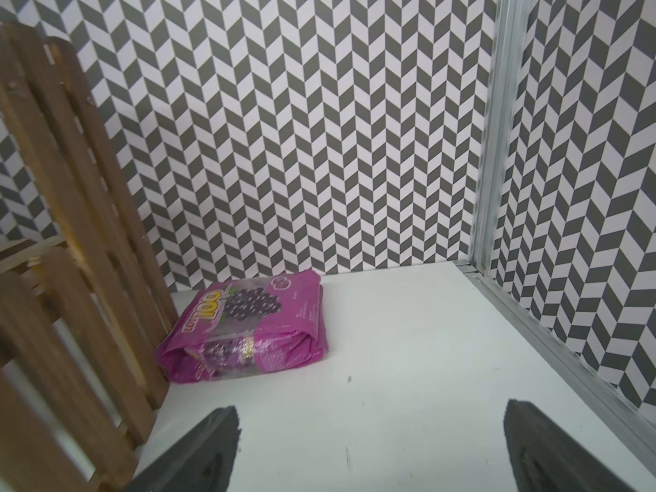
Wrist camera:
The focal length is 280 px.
the spot at pixel (587, 116) distance to camera - 29.3 centimeters
the spot at pixel (283, 206) vs the purple packet at pixel (249, 333) closest - the purple packet at pixel (249, 333)
3D distance between the spot at pixel (477, 112) and the purple packet at pixel (249, 333) - 46.4 centimeters
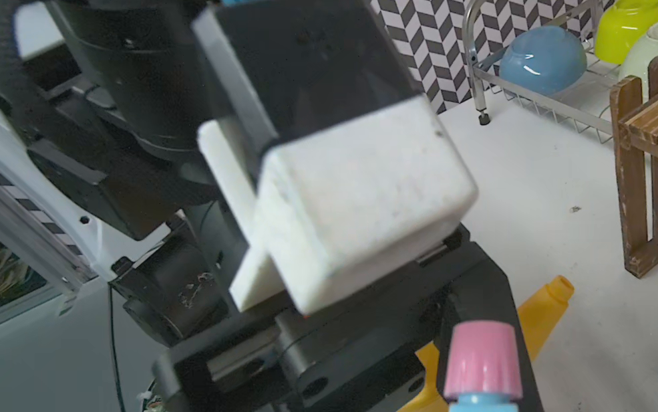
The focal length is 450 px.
the pink nozzle at pixel (483, 360) distance to camera - 8.9 centimeters
the spot at pixel (96, 57) vs the spot at pixel (502, 33) closest - the spot at pixel (96, 57)
3D distance between the spot at pixel (49, 323) and the pink nozzle at pixel (483, 360) - 74.4 centimeters
